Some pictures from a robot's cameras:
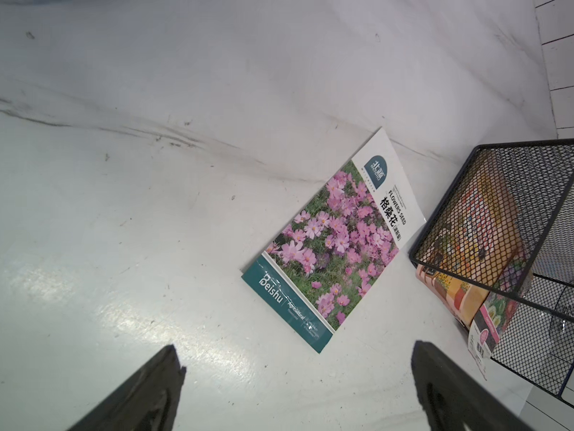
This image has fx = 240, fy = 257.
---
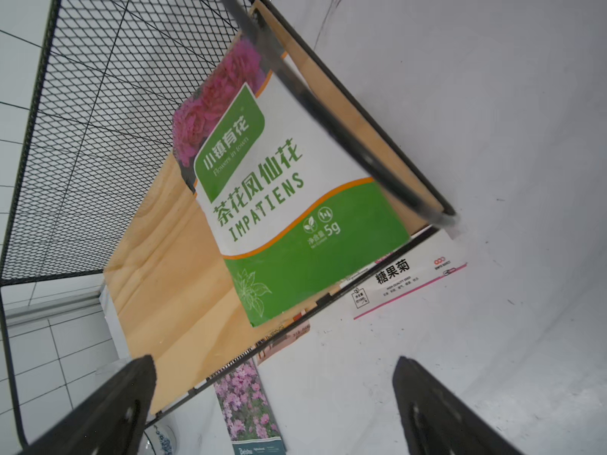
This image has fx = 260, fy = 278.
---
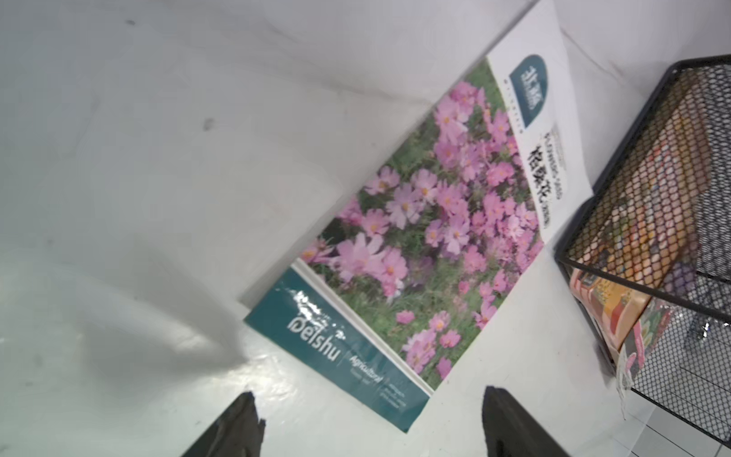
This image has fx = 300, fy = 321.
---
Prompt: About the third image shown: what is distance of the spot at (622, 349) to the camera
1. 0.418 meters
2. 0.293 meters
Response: 2

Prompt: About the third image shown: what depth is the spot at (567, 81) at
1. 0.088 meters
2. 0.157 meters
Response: 2

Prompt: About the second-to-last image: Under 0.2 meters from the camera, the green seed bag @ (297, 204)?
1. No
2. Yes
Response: 2

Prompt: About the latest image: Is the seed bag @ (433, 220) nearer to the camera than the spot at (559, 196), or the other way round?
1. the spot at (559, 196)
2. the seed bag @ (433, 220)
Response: 2

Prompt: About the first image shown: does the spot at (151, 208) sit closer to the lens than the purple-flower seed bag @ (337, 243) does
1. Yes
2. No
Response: 1

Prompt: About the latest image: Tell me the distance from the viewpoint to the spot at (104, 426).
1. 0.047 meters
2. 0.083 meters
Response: 2

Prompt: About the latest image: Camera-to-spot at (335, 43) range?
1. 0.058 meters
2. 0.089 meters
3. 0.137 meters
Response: 2

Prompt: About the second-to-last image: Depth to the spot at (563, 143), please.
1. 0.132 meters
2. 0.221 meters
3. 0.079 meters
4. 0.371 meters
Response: 2

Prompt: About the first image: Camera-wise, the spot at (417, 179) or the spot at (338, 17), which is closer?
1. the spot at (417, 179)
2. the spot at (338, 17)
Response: 2

